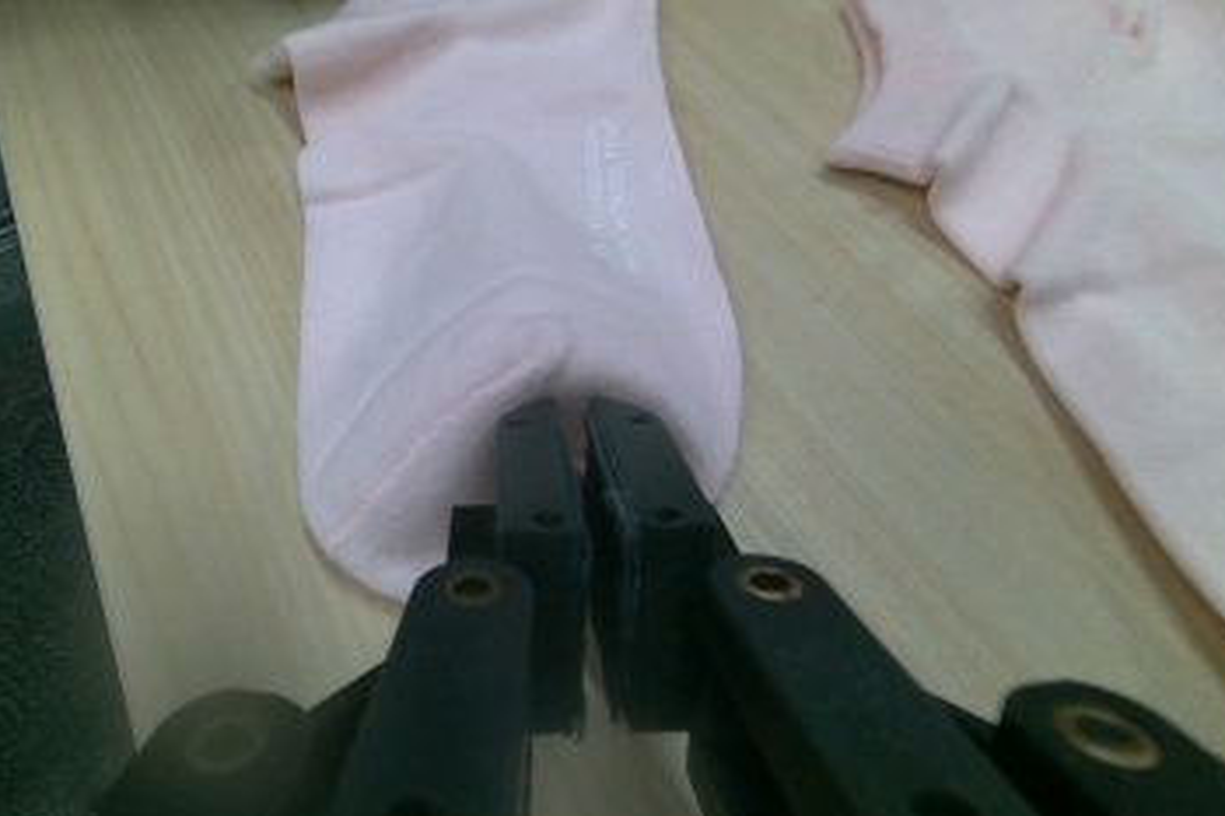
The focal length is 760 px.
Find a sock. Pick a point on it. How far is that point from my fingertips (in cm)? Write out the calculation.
Where the fingertips would meet: pixel (566, 464), depth ≈ 11.2 cm
Sock: pixel (516, 285), depth ≈ 11.6 cm
Forward = object depth − fingertip depth = 11.6 − 11.2 = 0.4 cm
Right of the fingertips ≈ -0.7 cm
Down from the fingertips ≈ -2.7 cm
Distance = √(forward² + right² + down²) = √(0.4² + (-0.7)² + (-2.7)²) = 2.8 cm
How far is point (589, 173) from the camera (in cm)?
15.1
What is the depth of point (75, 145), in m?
0.18
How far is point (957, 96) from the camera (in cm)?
15.2
